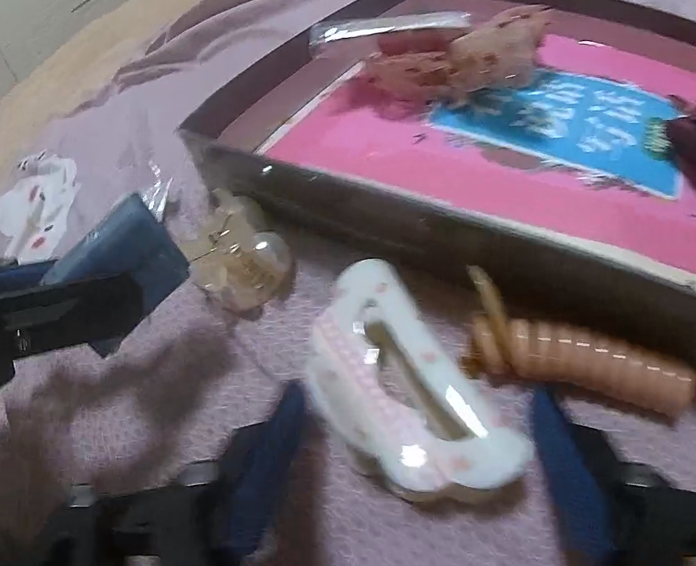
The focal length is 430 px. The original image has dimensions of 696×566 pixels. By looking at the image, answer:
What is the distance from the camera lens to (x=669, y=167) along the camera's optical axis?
0.473 feet

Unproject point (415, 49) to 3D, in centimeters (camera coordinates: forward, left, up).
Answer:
(18.9, -3.0, 11.7)

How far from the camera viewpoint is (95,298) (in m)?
0.106

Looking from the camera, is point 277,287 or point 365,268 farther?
point 277,287

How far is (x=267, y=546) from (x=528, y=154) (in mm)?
178

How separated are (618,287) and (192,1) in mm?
754

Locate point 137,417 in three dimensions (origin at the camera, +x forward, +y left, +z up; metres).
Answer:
(0.144, 0.082, -0.050)

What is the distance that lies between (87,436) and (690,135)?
0.911ft

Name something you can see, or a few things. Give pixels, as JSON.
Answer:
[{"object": "beige spiral hair tie", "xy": [598, 369]}]

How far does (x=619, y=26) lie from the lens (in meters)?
0.200

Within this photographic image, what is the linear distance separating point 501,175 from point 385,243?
0.061 meters

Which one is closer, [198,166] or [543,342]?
[543,342]

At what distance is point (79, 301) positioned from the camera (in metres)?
0.103

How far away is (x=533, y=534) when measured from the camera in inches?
3.63

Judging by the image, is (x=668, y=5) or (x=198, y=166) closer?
(x=198, y=166)

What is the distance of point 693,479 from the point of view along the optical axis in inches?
3.30

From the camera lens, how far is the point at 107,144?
28.5 centimetres

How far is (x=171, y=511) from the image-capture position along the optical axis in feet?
0.231
